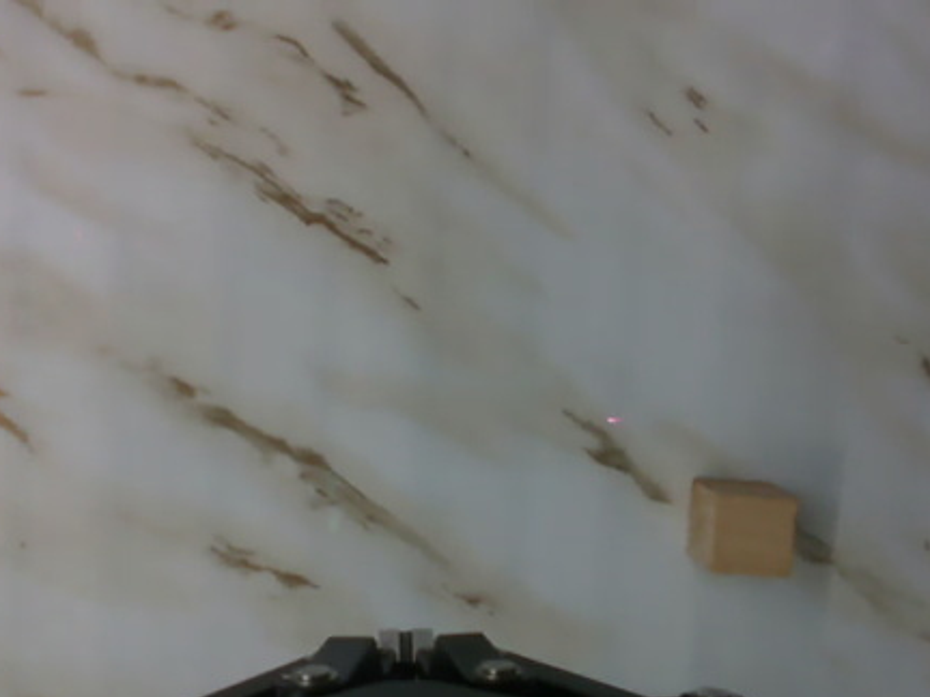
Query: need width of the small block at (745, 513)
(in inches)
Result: 1.5 inches, roughly.
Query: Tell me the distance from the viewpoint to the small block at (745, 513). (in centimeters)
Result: The small block at (745, 513) sits about 36.7 centimeters away.
